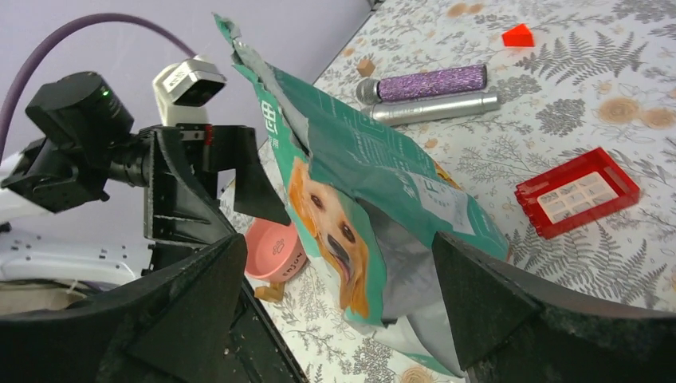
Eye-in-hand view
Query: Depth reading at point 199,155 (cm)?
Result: Roughly 35.7cm.
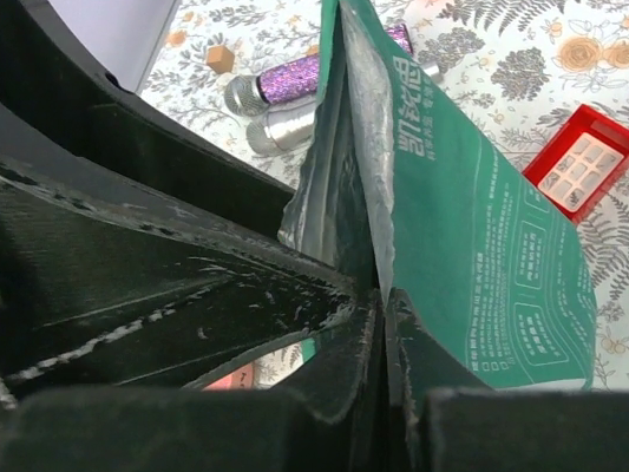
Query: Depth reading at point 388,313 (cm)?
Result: Roughly 12.1cm.
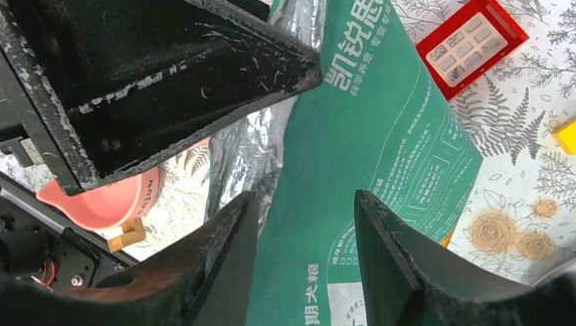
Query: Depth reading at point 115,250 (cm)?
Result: Roughly 53.2cm.
